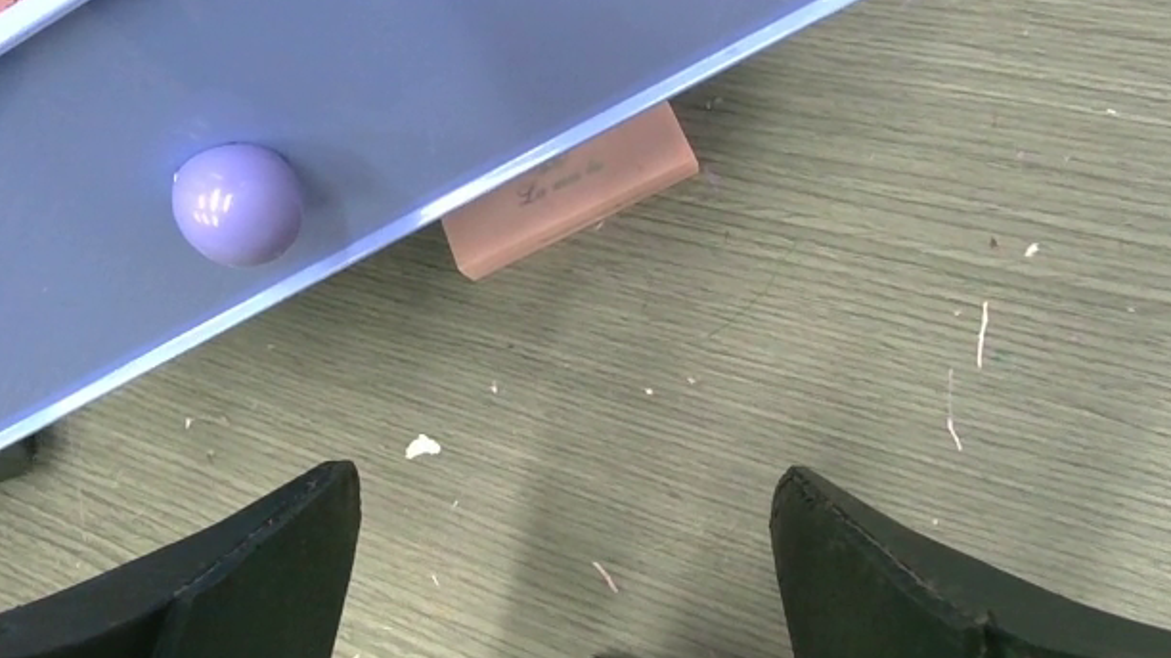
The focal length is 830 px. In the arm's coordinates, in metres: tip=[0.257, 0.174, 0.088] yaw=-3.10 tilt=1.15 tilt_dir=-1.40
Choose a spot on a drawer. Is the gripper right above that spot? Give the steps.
Drawer: pixel (414, 48)
Where the gripper would land: (639, 520)
Gap right in the picture: about -0.008 m
Gap up in the picture: about 0.057 m
Picture right, in the arm's axes = (cos(yaw), sin(yaw)) = (cos(-3.10), sin(-3.10)) = (-0.999, -0.042)
Picture up, in the arm's axes = (-sin(yaw), cos(yaw)) = (0.042, -0.999)
Move = gap right * picture right + gap up * picture up = -0.008 * (-0.999, -0.042) + 0.057 * (0.042, -0.999) = (0.010, -0.057) m
Target = tip + move = (0.257, 0.174) + (0.010, -0.057) = (0.267, 0.117) m
Length of the move = sqrt(0.010^2 + (-0.057)^2) = 0.058 m
Lined up (within 0.02 m)? 0.058 >= 0.02, so no
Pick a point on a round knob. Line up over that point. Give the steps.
Round knob: pixel (238, 196)
Where the gripper would land: (639, 520)
Gap right in the picture: about -0.034 m
Gap up in the picture: about 0.036 m
Picture right, in the arm's axes = (cos(yaw), sin(yaw)) = (cos(-3.10), sin(-3.10)) = (-0.999, -0.042)
Picture up, in the arm's axes = (-sin(yaw), cos(yaw)) = (0.042, -0.999)
Move = gap right * picture right + gap up * picture up = -0.034 * (-0.999, -0.042) + 0.036 * (0.042, -0.999) = (0.035, -0.035) m
Target = tip + move = (0.257, 0.174) + (0.035, -0.035) = (0.292, 0.139) m
Length of the move = sqrt(0.035^2 + (-0.035)^2) = 0.049 m
Lined up before moving (within 0.02 m)? 0.049 >= 0.02, so no
